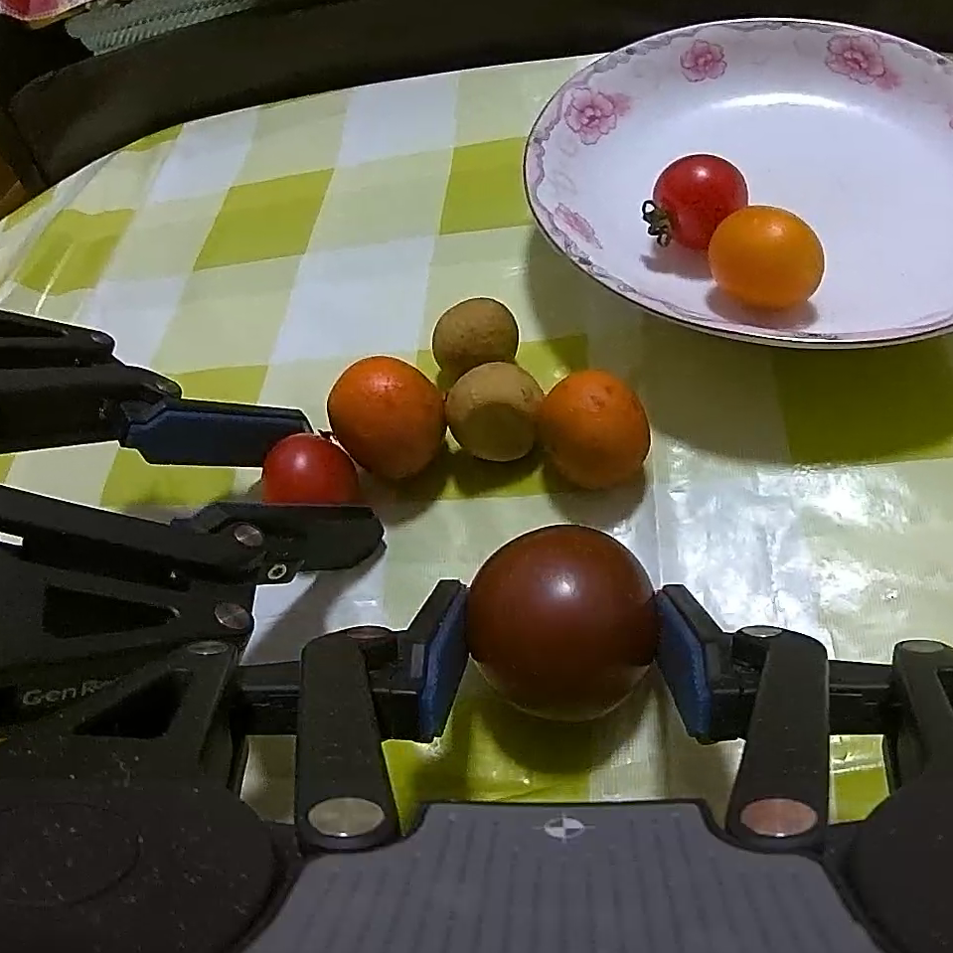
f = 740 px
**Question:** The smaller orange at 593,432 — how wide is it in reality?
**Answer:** 3 cm

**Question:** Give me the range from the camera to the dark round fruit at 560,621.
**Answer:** 12 cm

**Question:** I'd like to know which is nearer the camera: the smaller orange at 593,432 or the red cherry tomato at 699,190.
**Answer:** the smaller orange

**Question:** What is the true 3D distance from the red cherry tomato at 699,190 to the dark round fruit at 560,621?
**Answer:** 15 cm

